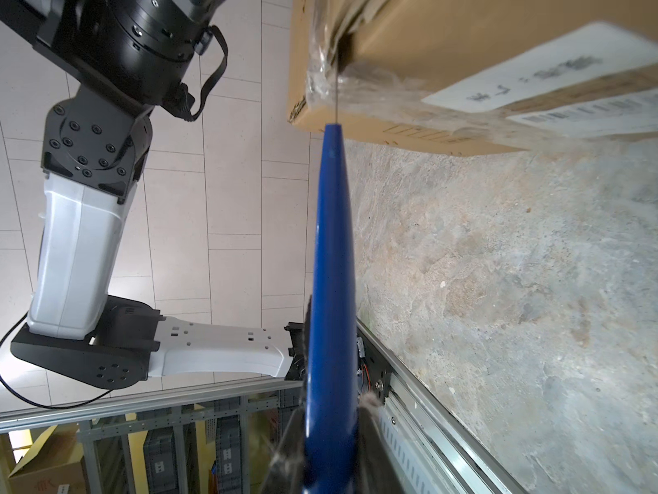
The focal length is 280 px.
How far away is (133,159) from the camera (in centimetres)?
24.1

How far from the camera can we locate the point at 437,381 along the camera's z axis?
32.5cm

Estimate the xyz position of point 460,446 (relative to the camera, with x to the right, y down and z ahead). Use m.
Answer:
(0.142, 0.201, 0.287)

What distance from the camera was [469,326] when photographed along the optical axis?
11.14 inches

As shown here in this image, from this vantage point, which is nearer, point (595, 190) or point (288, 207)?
point (595, 190)

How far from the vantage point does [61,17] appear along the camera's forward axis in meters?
0.191

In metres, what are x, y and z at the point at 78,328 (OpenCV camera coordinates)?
(-0.267, 0.081, 0.286)

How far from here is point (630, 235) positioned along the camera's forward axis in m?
0.171

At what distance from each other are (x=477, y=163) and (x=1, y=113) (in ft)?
2.809

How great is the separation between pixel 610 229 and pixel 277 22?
73.3 centimetres

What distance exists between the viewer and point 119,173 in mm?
240

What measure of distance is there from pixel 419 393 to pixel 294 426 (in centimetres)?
33.6

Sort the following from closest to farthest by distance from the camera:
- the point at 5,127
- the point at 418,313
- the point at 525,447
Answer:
the point at 525,447 → the point at 418,313 → the point at 5,127

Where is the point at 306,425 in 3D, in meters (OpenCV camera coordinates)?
(-0.006, 0.045, 0.072)

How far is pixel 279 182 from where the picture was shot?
2.372ft

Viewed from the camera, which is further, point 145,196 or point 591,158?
point 145,196

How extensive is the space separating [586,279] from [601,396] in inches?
2.82

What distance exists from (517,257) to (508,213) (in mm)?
36

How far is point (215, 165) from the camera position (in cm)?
67.5

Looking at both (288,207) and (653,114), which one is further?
(288,207)

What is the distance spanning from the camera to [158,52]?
0.677ft

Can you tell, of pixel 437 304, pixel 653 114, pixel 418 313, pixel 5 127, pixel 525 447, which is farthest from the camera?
pixel 5 127

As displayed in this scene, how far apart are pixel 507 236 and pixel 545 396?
0.404 feet
